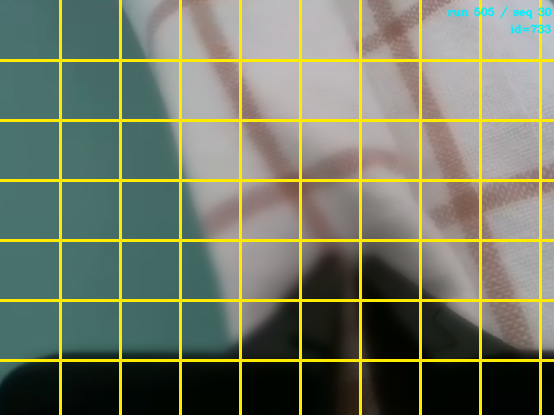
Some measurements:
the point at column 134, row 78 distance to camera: 0.171 m
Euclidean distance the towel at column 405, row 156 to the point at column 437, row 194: 0.014 m
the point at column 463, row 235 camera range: 0.099 m
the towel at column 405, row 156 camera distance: 0.109 m
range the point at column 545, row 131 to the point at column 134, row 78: 0.152 m
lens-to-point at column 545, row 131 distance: 0.095 m
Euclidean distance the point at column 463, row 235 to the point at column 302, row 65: 0.065 m
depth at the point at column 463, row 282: 0.095 m
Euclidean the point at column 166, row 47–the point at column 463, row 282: 0.110 m
